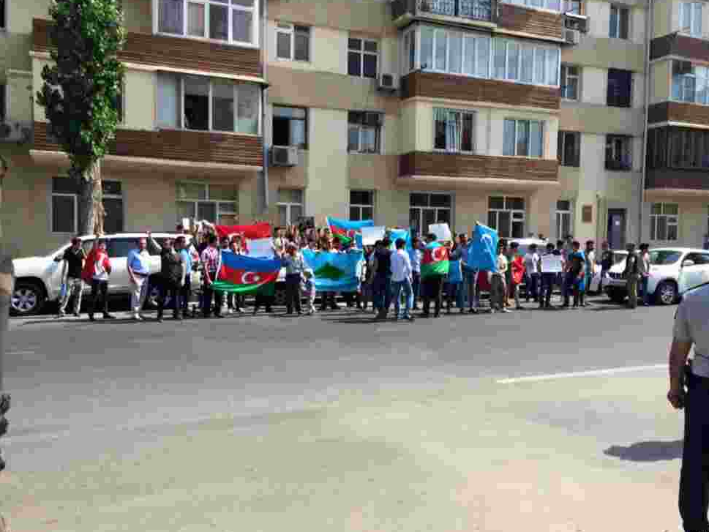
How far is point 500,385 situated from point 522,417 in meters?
1.45

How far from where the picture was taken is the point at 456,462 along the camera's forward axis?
5.02 metres

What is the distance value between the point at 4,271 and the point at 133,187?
21.1 m

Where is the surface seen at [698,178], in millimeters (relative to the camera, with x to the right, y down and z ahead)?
(16638, -4213, 30372)

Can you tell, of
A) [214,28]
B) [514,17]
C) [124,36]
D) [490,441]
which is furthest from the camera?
[514,17]

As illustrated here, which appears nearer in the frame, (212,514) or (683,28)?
(212,514)

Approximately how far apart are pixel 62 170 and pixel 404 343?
50.0 feet

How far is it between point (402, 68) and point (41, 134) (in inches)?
540

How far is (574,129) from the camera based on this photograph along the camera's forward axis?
95.1 feet

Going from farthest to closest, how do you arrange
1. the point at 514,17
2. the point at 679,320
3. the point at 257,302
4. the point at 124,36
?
the point at 514,17, the point at 124,36, the point at 257,302, the point at 679,320

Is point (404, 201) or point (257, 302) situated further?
point (404, 201)

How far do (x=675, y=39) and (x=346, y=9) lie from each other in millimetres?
16129

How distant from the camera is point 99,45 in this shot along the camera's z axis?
1785 centimetres

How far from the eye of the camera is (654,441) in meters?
5.67

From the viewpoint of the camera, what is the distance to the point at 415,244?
15299 mm

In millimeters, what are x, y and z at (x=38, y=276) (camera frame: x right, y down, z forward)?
(-7152, 230, 14412)

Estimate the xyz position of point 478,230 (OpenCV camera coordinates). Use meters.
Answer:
(3.11, -0.88, 15.77)

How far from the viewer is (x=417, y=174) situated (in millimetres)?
24832

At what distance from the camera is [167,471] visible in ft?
15.8

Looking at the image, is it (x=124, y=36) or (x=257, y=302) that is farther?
(x=124, y=36)

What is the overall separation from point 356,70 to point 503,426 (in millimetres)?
21440

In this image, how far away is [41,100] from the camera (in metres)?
17.9

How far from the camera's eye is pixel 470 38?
25661mm
